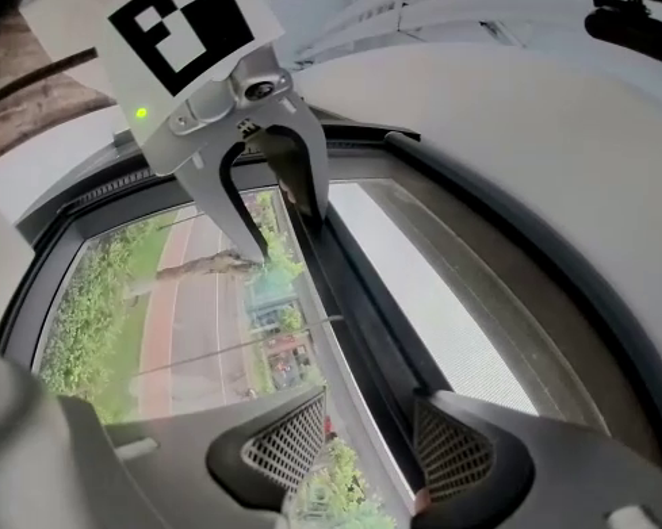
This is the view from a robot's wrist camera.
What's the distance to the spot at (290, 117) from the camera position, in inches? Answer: I'd say 4.8in.
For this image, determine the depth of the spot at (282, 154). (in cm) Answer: Depth: 15.9cm.
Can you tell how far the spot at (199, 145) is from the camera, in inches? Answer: Close to 3.9in.
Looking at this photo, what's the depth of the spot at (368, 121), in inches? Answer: I'd estimate 28.4in.
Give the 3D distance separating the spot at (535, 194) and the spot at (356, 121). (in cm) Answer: Close to 79.7cm.
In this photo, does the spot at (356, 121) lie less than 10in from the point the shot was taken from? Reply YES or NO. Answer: NO.
